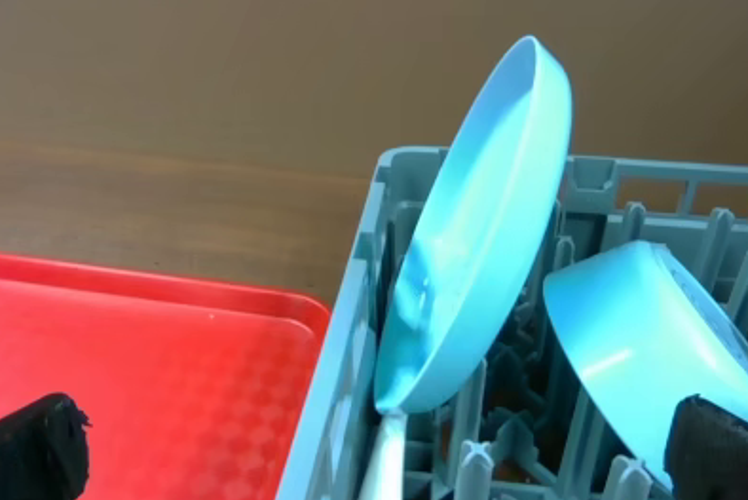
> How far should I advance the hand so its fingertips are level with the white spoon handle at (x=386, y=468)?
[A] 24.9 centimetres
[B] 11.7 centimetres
[B] 11.7 centimetres
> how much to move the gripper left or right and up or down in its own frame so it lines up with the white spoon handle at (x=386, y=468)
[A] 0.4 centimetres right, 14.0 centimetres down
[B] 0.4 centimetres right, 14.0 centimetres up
[A] 0.4 centimetres right, 14.0 centimetres down
